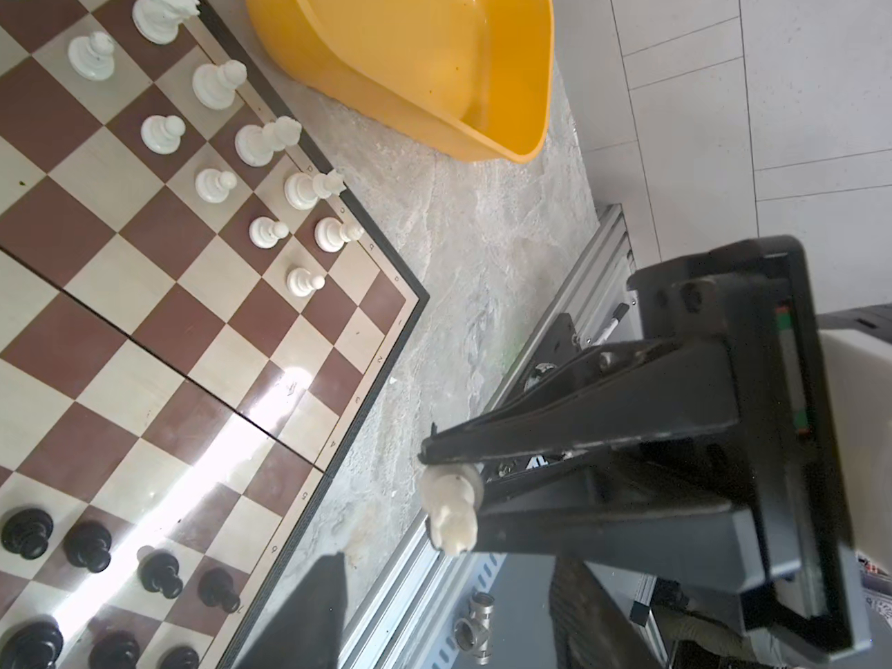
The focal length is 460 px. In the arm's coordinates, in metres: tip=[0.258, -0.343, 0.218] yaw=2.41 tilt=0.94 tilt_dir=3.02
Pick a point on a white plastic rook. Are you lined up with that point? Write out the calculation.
White plastic rook: at (450, 507)
Going straight down, the gripper lands at: (141, 434)
Error right in the image ≈ 0.016 m
Error up in the image ≈ 0.006 m, after correcting for the viewing angle (in raw pixels, the point is below the landing spot)
Image right, in the arm's axes = (cos(yaw), sin(yaw)) = (cos(2.41), sin(2.41)) = (-0.744, 0.668)
Image up, in the arm's axes = (-sin(yaw), cos(yaw)) = (-0.668, -0.744)
Move = error right × image right + error up × image up = 0.016 × (-0.744, 0.668) + 0.006 × (-0.668, -0.744) = (-0.016, 0.006) m
New position = tip + move = (0.258, -0.343) + (-0.016, 0.006) = (0.242, -0.337) m
Length of the move = √((-0.016)² + 0.006²) = 0.017 m
Lined up (within 0.02 m)? 0.017 < 0.02, so yes
